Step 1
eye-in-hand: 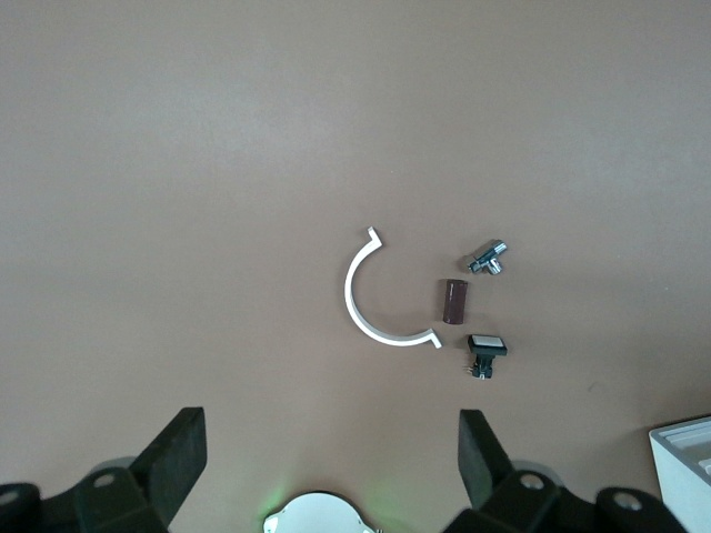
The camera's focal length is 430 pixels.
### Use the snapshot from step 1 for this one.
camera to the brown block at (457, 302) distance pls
60.8 cm

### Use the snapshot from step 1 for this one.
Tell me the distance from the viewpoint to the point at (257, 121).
59.5 cm

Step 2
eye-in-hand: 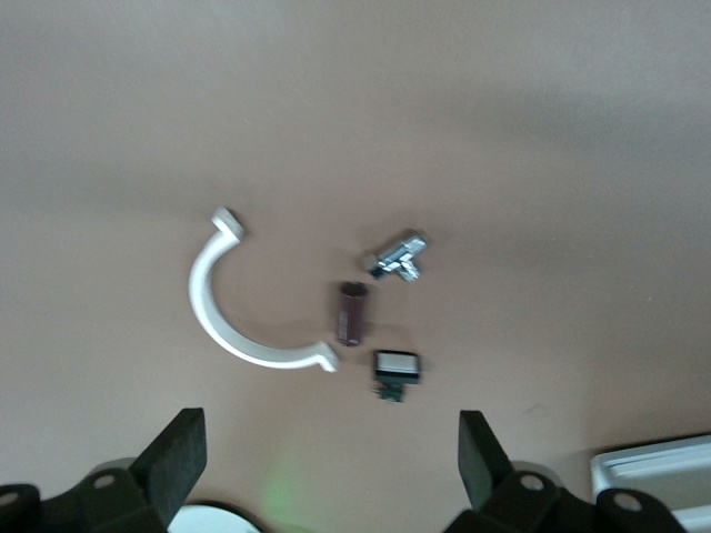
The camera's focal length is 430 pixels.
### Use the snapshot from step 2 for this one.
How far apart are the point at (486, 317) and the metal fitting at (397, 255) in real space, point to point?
12.5 cm

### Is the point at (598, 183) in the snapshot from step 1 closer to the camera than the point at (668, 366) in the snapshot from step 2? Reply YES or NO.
NO

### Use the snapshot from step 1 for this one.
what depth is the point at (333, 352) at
65.6 cm

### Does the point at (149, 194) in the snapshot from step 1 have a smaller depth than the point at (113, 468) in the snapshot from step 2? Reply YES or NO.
NO

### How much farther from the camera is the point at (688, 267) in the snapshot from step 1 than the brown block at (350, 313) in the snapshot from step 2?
18.2 cm

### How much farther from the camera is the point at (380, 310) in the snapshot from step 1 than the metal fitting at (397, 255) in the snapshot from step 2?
23.8 cm

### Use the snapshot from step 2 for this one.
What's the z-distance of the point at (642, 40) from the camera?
32.9 cm

